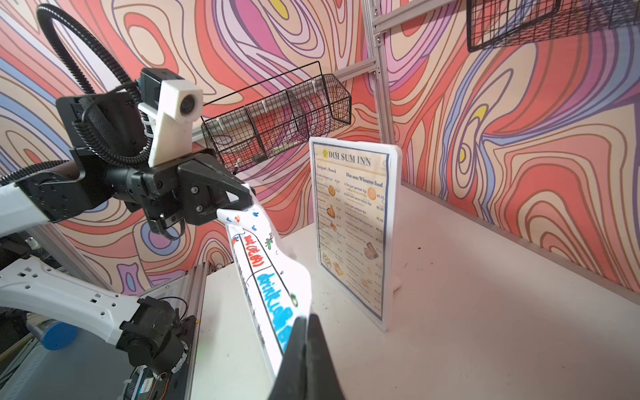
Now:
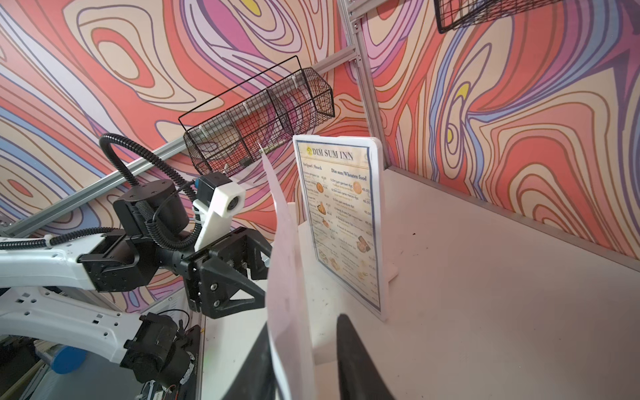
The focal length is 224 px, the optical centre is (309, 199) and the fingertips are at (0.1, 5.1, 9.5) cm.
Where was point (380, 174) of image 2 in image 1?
[397, 182]
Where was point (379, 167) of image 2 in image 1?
[397, 175]
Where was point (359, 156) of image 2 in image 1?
[377, 163]
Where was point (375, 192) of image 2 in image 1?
[390, 199]
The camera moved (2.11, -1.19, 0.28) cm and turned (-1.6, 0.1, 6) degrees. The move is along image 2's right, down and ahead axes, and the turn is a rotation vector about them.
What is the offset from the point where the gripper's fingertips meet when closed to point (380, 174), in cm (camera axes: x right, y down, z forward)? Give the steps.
In image 1: (397, 182)
Lens distortion: small
Without the rotation = (397, 182) rotated by (1.6, -0.1, -6) degrees = (394, 167)
Parallax in x = 394 - 380 = 14 px
Pixels from centre = 394 - 309 = 85 px
Depth = (focal length * move right - pixels from centre * move ahead) / parallax = (224 * 2.11 - 85 * 0.28) / 14 = (472.64 - 23.8) / 14 = 448.84 / 14 = 32.1 cm
Right of the camera: about 10.3 cm
Down from the camera: about -3.4 cm
From the fingertips = (right, down, depth) - fingertips = (10.3, -3.4, 32.1) - (0.1, 5.1, 9.5) = (10.2, -8.5, 22.6) cm
Is that point where the fingertips would close? no
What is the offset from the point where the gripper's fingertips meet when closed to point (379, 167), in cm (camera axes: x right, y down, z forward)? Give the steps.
In image 1: (397, 175)
Lens distortion: small
Without the rotation = (397, 175) rotated by (1.6, -0.1, -6) degrees = (394, 160)
Parallax in x = 394 - 379 = 15 px
Pixels from centre = 394 - 309 = 85 px
Depth = (focal length * move right - pixels from centre * move ahead) / parallax = (224 * 2.11 - 85 * 0.28) / 15 = (472.64 - 23.8) / 15 = 448.84 / 15 = 29.9 cm
Right of the camera: about 9.4 cm
Down from the camera: about -4.1 cm
From the fingertips = (right, down, depth) - fingertips = (9.4, -4.1, 29.9) - (0.1, 5.1, 9.5) = (9.3, -9.2, 20.4) cm
Is that point where the fingertips would close? no
